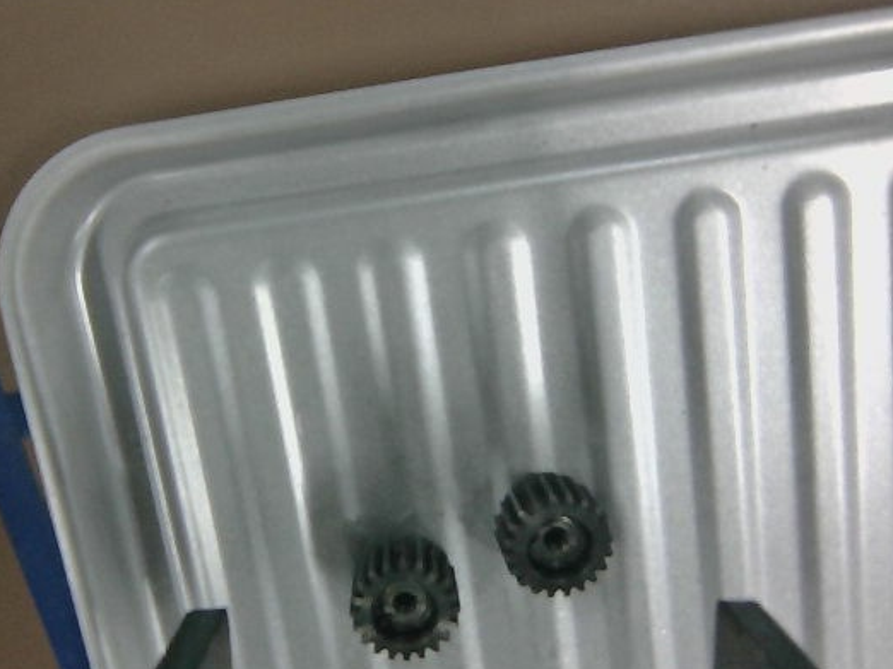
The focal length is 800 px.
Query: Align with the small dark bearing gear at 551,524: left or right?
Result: right
